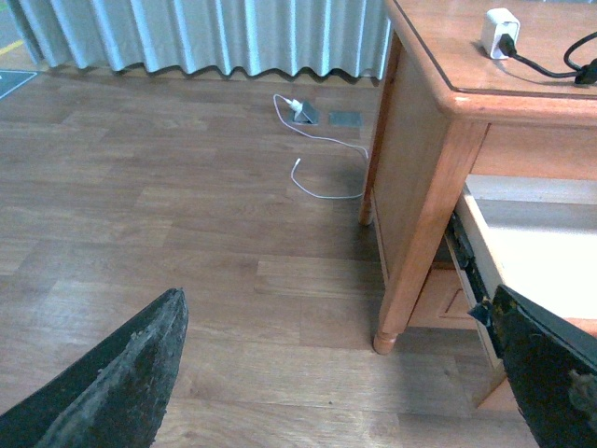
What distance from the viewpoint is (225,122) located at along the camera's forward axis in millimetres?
1349

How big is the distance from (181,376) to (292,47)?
4.433 ft

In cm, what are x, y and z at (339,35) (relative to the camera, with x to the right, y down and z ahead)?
(17.0, -80.8, 153.8)

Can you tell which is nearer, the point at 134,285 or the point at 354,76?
the point at 134,285

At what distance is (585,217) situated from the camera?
509 millimetres

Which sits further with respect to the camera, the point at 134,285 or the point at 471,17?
the point at 134,285

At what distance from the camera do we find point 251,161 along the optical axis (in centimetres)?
116.7

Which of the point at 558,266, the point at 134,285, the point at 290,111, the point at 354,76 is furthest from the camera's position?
the point at 354,76

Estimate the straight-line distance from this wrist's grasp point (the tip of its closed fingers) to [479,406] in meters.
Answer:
0.345

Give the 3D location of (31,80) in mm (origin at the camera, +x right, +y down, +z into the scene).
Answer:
(-1154, -642, 1593)

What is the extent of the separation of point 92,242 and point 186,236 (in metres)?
0.224

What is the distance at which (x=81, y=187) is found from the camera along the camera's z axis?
1.054 m

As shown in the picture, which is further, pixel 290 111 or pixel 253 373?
pixel 290 111

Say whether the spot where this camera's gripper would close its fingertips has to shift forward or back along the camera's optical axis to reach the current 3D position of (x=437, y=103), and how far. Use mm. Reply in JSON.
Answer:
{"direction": "forward", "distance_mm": 241}

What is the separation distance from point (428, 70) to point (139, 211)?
2.720ft

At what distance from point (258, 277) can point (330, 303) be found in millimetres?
171

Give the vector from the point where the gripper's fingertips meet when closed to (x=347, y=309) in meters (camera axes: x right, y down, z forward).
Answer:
(0.093, 0.144, 0.668)

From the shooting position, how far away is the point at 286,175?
111.7cm

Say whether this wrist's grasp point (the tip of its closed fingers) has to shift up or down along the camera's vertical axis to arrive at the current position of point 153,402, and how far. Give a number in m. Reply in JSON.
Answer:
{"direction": "down", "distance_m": 0.018}

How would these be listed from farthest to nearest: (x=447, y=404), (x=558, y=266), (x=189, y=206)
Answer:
(x=189, y=206) → (x=447, y=404) → (x=558, y=266)

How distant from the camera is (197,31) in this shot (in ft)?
4.994

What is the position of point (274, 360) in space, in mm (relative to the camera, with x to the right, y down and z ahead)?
(-43, 241, 683)

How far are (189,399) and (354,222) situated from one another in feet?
1.853

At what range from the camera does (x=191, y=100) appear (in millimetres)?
1479

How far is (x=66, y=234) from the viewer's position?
918mm

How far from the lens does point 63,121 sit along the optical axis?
1.327 meters

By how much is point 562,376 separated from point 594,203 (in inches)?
23.18
